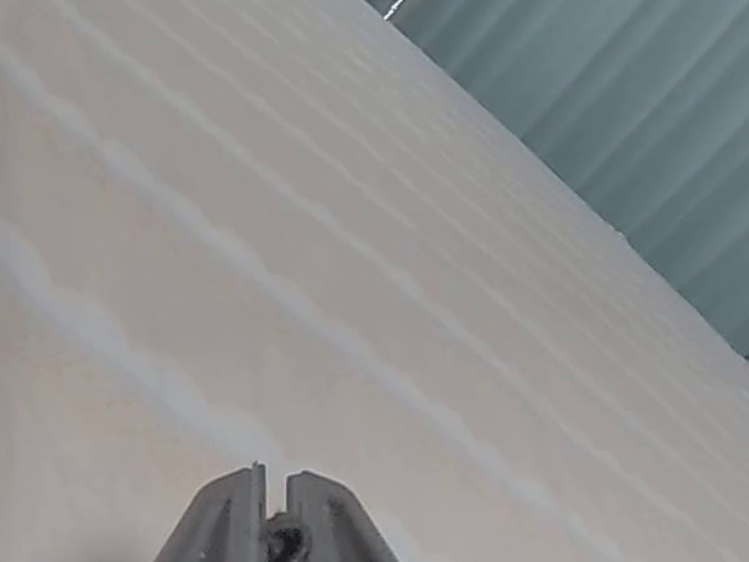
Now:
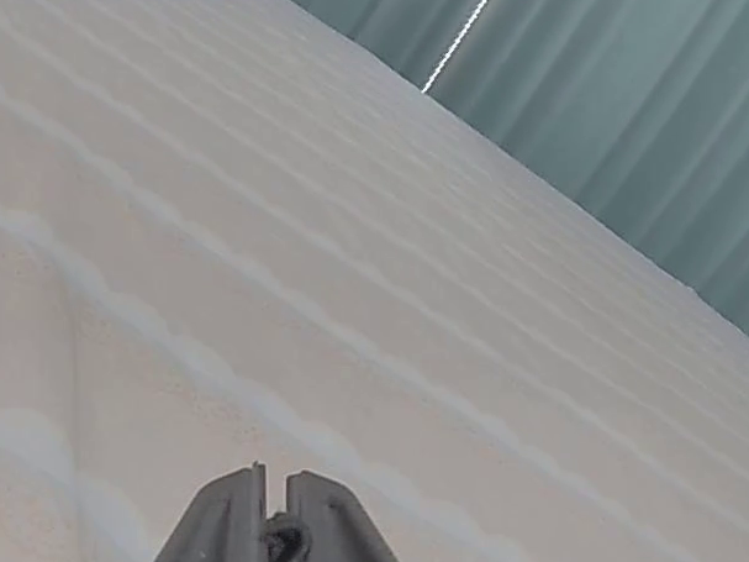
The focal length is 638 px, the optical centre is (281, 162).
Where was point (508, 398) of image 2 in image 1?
[422, 263]
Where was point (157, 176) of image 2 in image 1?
[104, 16]
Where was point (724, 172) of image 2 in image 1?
[669, 129]
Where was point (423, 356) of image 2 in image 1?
[343, 209]
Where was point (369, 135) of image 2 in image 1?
[320, 33]
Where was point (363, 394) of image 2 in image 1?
[278, 223]
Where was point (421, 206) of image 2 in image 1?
[361, 99]
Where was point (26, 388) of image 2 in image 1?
out of view
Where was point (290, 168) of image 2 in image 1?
[236, 39]
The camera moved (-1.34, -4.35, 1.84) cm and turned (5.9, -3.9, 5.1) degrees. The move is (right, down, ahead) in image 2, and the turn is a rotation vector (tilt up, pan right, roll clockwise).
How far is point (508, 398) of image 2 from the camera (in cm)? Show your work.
Same point in image 1: (422, 263)
Lens distortion: too large to triangulate
Depth ≈ 32.8 cm
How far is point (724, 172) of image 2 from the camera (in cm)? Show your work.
Same point in image 1: (669, 129)
Lens distortion: too large to triangulate
Depth ≈ 121.0 cm
